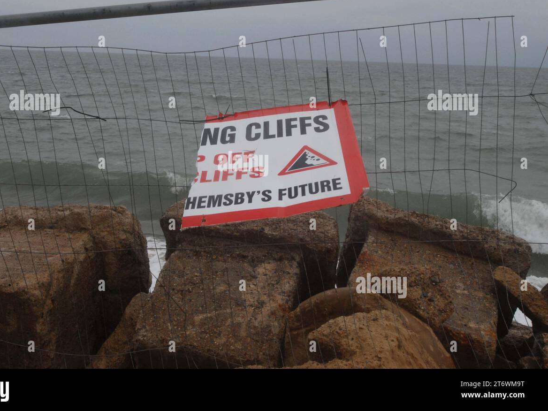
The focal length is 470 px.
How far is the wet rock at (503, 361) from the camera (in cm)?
401.6
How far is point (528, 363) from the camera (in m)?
3.650
